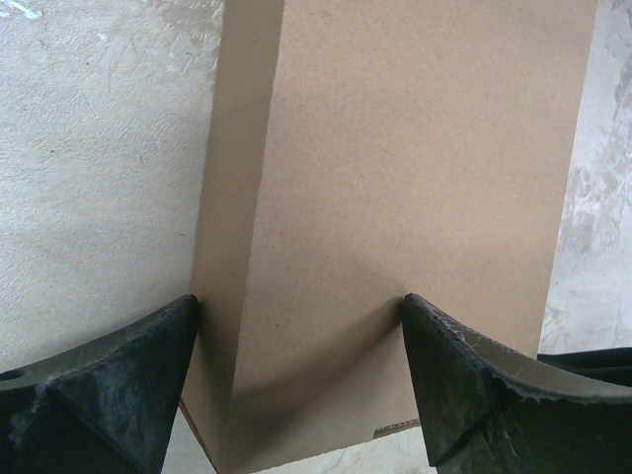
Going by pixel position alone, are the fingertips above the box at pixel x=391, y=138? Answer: no
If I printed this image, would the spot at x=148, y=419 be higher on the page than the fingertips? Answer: no
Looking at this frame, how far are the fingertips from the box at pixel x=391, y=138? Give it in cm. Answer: 7.0 cm
